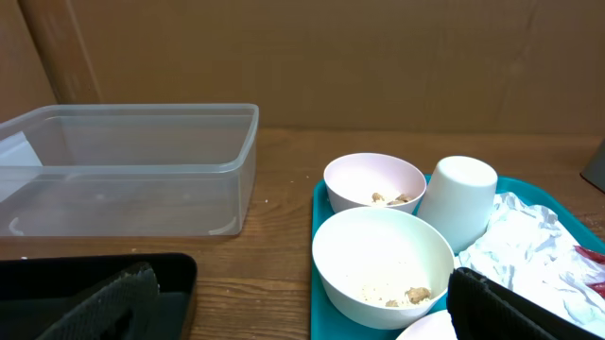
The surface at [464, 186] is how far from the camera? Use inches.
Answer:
11.5 in.
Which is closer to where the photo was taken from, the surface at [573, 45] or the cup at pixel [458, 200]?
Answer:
The cup at pixel [458, 200].
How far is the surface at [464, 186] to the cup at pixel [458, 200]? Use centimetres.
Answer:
1.6 cm.
